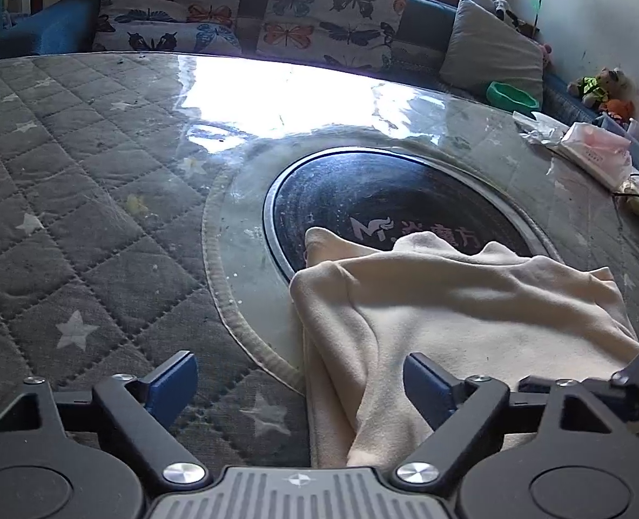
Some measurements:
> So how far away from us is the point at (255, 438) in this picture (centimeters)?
16.6 cm.
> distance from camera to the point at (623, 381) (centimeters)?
12.2 cm.
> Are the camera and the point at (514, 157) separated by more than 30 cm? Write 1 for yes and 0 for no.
1
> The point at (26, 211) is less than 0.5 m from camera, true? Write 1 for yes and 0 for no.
1
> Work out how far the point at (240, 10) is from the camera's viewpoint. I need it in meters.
1.484 m.
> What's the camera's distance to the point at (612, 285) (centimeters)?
27.5 cm.
